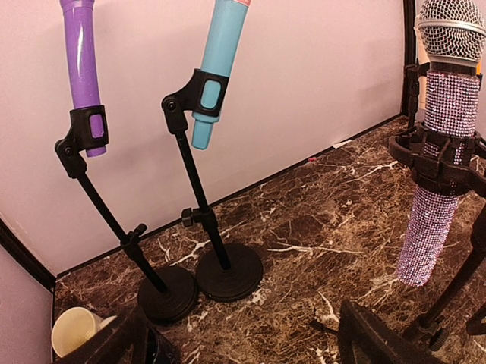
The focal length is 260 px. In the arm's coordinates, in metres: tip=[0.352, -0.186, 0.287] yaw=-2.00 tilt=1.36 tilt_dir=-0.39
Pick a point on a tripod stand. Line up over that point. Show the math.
Tripod stand: at (168, 291)
Going straight down, the gripper lands: below the picture
Offset right in the picture ≈ -0.172 m
Offset up in the picture ≈ 0.171 m
Picture right, in the arm's axes = (cos(yaw), sin(yaw)) = (cos(-2.00), sin(-2.00)) = (-0.416, -0.909)
Picture up, in the arm's axes = (-sin(yaw), cos(yaw)) = (0.909, -0.416)
Move = offset right × picture right + offset up × picture up = -0.172 × (-0.416, -0.909) + 0.171 × (0.909, -0.416) = (0.227, 0.085) m
New position = tip + move = (0.352, -0.186) + (0.227, 0.085) = (0.579, -0.101) m
Distance to move = √(0.227² + 0.085²) = 0.242 m
Already lined up (within 0.02 m)? 0.242 ≥ 0.02, so no
